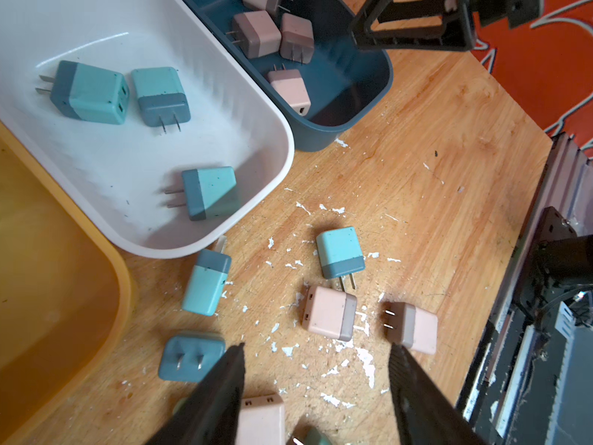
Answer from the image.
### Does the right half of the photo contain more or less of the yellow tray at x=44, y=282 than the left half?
Less.

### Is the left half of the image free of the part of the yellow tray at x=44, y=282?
No.

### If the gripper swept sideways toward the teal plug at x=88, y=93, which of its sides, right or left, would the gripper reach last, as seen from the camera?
Left.

